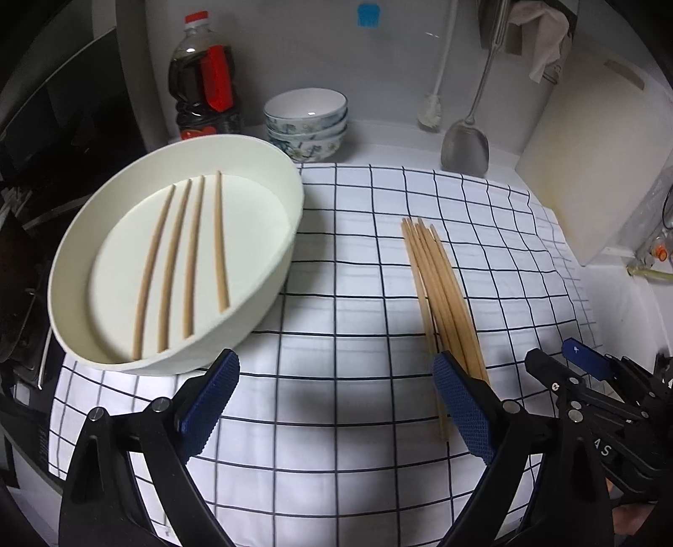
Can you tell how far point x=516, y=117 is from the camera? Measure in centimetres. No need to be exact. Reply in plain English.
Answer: Roughly 34 cm.
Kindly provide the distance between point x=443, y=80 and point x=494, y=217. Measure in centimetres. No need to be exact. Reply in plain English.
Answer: roughly 25 cm
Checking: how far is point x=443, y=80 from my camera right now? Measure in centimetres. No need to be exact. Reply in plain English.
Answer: Close to 30 cm.
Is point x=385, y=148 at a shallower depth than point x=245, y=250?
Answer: no
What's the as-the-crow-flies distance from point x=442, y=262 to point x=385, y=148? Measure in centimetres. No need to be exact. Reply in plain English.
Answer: About 26 cm.
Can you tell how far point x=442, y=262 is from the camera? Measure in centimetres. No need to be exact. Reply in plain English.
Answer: 27 cm from the camera.
